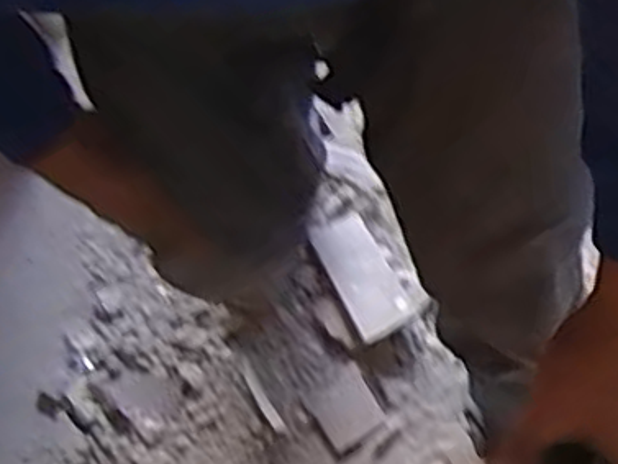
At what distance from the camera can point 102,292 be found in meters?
1.320

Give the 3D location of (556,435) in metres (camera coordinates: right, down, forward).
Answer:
(0.121, 0.100, 0.462)

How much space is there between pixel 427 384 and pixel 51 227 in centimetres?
55.6

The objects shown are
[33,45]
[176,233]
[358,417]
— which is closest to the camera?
[33,45]

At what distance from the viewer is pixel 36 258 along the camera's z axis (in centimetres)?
134.3

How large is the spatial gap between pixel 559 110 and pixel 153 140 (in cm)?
28.9

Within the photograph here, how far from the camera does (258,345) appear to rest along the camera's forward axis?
1.256 m

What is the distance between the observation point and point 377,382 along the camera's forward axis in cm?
122.7

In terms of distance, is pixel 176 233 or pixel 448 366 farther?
pixel 448 366

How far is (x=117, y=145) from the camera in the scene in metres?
0.697

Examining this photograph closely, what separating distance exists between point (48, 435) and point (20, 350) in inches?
4.71

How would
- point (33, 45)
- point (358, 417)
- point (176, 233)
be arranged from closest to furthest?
point (33, 45), point (176, 233), point (358, 417)

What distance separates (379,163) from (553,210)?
0.139 metres

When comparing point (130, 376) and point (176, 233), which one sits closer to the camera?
point (176, 233)

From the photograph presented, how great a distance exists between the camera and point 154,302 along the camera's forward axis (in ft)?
4.276

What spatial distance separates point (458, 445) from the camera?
1.219 metres

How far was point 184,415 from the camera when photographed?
1.249m

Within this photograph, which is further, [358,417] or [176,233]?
[358,417]

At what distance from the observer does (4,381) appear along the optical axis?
128.9 centimetres

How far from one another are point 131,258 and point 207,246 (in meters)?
0.616

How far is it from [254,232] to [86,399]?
64.4 centimetres

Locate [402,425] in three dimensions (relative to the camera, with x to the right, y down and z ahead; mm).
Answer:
(119, 246, 1217)

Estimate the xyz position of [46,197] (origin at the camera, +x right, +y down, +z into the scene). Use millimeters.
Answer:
(-361, -48, 1367)
